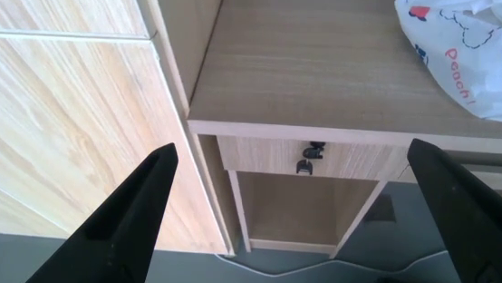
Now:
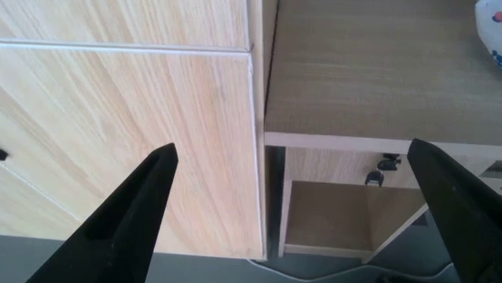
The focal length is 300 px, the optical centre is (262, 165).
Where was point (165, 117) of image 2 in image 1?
[91, 105]
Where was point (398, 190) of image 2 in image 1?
[353, 182]
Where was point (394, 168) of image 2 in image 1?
[319, 156]
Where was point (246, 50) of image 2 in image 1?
[147, 37]
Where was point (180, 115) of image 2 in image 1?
[105, 103]
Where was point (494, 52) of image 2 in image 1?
[416, 45]
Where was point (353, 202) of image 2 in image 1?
[320, 198]
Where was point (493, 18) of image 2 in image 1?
[409, 13]
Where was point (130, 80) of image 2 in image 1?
[47, 67]
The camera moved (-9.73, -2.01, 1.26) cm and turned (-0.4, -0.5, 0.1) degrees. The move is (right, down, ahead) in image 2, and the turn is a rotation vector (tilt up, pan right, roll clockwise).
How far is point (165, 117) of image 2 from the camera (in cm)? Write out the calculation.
In image 1: (91, 105)
Lens distortion: small
Corrected for the turn = (91, 105) rotated by (0.4, 0.5, -0.1) degrees = (94, 103)
Shift in x = 94 - 165 = -71 px
Pixels from centre = 94 - 262 = -168 px
Depth = (focal length × move right - pixels from centre × move ahead) / shift = (300 × (-9.73) - (-168) × 1.26) / (-71) = (-2919 - (-211.68)) / (-71) = -2707.32 / (-71) = 38.1 cm
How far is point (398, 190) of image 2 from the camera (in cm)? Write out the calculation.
In image 1: (353, 182)
Lens distortion: small
Corrected for the turn = (353, 182) rotated by (0.4, 0.5, -0.1) degrees = (356, 180)
Shift in x = 356 - 398 = -42 px
Pixels from centre = 356 - 262 = 94 px
Depth = (focal length × move right - pixels from centre × move ahead) / shift = (300 × (-9.73) - 94 × 1.26) / (-42) = (-2919 - 118.44) / (-42) = -3037.44 / (-42) = 72.3 cm
